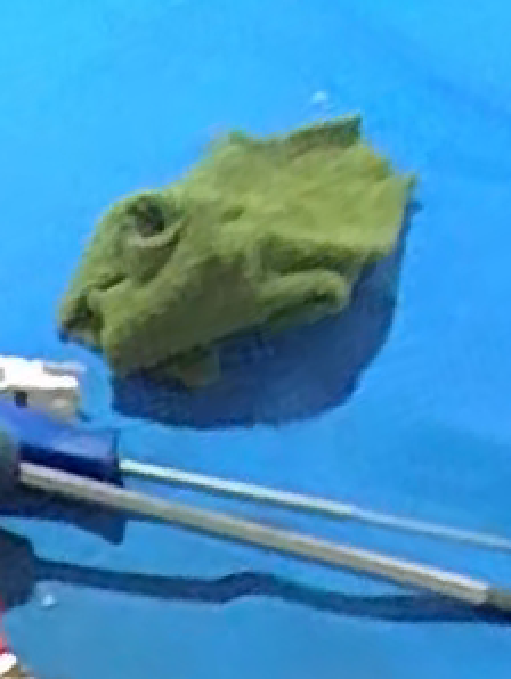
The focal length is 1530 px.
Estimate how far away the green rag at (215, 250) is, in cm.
45.7
